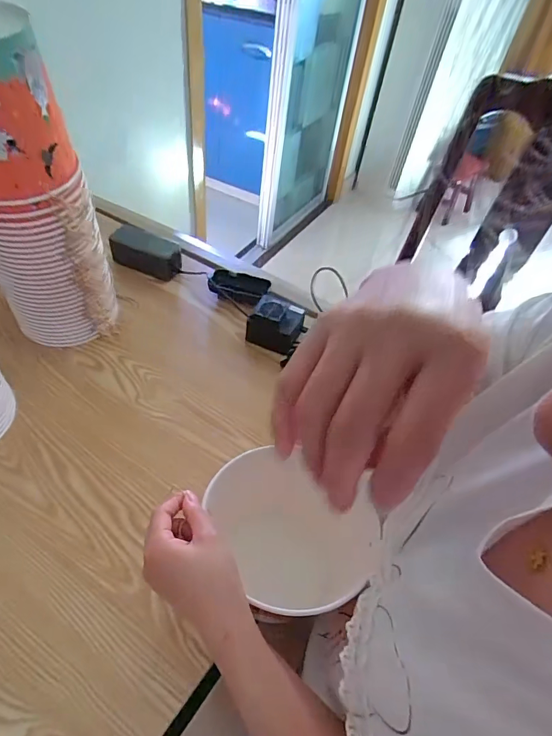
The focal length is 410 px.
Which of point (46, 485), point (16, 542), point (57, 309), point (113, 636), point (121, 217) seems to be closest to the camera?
point (113, 636)

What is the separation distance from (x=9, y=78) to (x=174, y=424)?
407 mm

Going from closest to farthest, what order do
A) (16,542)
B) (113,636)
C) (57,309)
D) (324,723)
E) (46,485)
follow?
(324,723) → (113,636) → (16,542) → (46,485) → (57,309)

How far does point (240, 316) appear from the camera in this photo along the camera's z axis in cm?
75.4

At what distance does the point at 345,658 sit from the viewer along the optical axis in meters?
0.282

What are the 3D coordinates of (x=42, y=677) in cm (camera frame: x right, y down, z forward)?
(-23.7, 31.2, 33.5)

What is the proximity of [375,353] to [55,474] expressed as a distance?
488mm

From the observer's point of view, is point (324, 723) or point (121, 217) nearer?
point (324, 723)

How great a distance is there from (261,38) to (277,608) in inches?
108.07

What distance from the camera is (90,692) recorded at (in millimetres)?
335

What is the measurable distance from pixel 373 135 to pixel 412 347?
280.3 cm

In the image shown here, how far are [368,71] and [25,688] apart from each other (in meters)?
2.691

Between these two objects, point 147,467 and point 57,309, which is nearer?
point 147,467

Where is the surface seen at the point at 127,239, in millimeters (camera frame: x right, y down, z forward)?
(-282, -221, 798)

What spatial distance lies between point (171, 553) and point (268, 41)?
271.0 centimetres

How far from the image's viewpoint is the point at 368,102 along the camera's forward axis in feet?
8.126

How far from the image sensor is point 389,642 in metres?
0.254

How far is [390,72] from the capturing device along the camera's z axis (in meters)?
2.461

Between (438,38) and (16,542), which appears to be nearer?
(16,542)

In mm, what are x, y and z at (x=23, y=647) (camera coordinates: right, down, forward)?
(-265, 292, 350)

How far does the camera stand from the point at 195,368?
66.3 centimetres

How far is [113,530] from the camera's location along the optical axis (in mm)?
456

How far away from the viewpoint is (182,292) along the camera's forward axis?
0.797 meters
